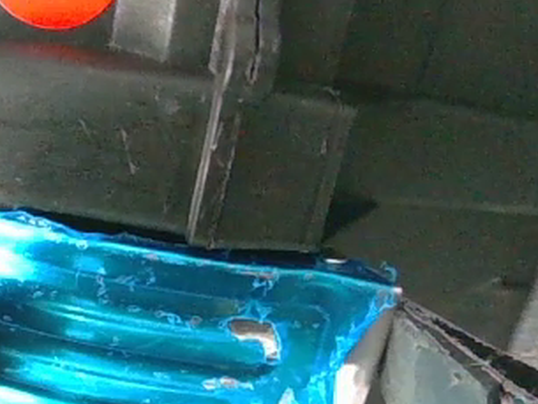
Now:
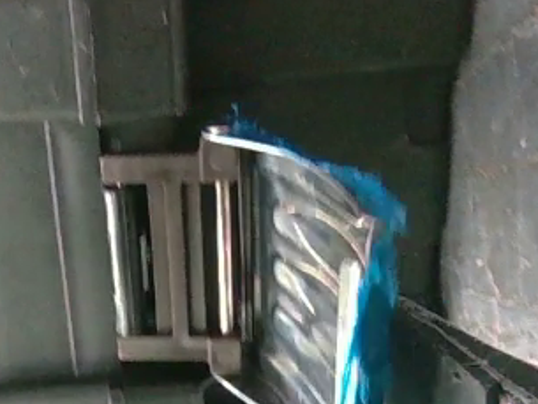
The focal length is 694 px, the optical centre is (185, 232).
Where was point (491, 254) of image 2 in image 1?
out of view
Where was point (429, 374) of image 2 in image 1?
on the gripper
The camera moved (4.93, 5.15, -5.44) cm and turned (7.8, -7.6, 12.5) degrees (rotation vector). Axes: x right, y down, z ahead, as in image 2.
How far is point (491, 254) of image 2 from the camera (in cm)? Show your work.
In image 1: out of view, so can't triangulate
Estimated depth ≈ 19.2 cm
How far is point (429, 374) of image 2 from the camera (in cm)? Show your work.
In image 1: it moves with the camera, so can't triangulate
Estimated depth ≈ 11.9 cm
